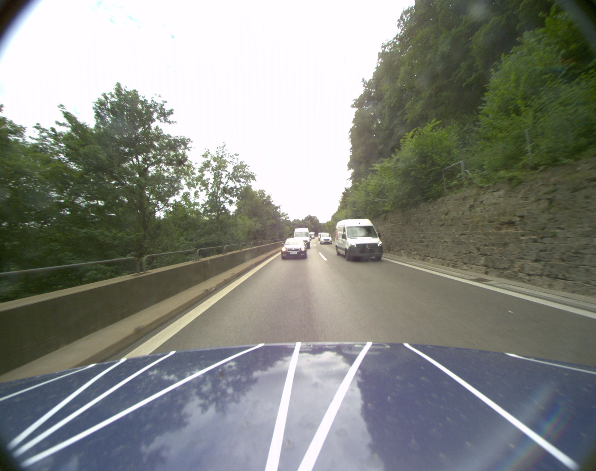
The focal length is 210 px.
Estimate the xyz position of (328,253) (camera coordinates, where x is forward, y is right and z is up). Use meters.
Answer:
(18.79, 2.58, -1.37)

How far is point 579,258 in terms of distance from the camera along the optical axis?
15.4 feet

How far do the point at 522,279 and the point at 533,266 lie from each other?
16.8 inches

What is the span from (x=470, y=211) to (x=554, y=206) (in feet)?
9.09

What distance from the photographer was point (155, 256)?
36.5ft

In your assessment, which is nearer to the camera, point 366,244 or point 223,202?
point 366,244

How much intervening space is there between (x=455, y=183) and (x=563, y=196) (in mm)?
4487

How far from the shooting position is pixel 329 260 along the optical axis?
44.8 feet

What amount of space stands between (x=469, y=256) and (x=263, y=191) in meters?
38.0

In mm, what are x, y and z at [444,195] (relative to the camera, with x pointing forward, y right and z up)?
(9893, 6878, 1985)

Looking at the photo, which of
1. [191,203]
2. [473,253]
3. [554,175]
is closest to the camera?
[554,175]

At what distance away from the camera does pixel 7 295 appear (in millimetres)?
5940

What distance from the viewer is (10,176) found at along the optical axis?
25.5 feet

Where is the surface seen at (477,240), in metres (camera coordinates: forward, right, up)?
(7.48, 6.38, -0.09)

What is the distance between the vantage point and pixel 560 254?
5.04 m

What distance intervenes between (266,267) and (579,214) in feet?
35.3

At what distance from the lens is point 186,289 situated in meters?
5.96

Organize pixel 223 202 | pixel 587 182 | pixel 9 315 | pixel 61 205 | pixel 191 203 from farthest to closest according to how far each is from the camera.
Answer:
pixel 191 203 → pixel 223 202 → pixel 61 205 → pixel 587 182 → pixel 9 315

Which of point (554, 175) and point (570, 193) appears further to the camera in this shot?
point (554, 175)

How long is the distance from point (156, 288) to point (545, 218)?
995 cm

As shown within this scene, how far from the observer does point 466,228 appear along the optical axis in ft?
26.5

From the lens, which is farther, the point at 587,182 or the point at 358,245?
the point at 358,245

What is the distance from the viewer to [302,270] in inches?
398
